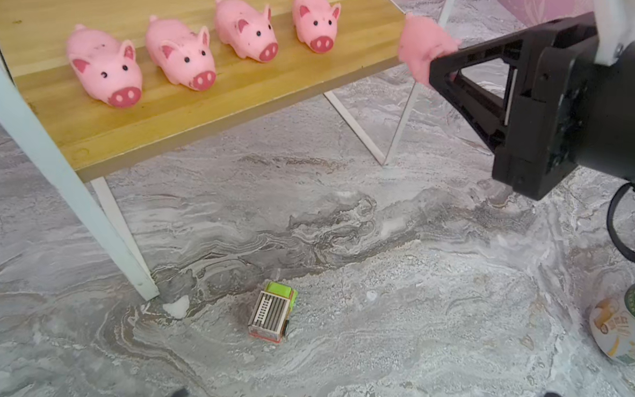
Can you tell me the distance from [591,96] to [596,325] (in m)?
0.310

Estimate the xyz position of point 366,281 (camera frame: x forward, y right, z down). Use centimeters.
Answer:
(36.5, 5.2, 8.0)

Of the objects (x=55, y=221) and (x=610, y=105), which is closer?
(x=610, y=105)

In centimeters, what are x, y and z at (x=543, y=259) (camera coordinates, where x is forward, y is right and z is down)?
(39.9, 27.0, 6.8)

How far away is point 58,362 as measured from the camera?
30.8 centimetres

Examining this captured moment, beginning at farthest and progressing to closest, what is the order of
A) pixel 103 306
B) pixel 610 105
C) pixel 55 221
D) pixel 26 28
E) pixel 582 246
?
pixel 582 246
pixel 55 221
pixel 103 306
pixel 26 28
pixel 610 105

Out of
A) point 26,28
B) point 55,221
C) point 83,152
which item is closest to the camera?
point 83,152

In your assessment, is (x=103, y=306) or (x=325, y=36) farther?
(x=103, y=306)

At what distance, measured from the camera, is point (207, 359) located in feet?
1.039

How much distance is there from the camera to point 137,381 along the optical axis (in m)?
0.304

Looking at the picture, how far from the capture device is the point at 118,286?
34.3cm

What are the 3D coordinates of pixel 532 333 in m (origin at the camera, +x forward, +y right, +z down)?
(0.350, 0.226, 0.133)

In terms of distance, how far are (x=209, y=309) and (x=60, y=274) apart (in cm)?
13.0

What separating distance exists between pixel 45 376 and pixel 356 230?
285 mm

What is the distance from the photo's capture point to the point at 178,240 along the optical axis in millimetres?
371

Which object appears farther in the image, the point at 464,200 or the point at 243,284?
the point at 464,200

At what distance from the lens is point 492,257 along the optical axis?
1.293 ft

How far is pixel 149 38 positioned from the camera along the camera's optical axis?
0.785ft

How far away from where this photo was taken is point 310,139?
1.500 ft

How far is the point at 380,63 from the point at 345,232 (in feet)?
0.564

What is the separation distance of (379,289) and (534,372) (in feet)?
0.559

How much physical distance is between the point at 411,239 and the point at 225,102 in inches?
9.64

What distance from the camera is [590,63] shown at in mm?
141
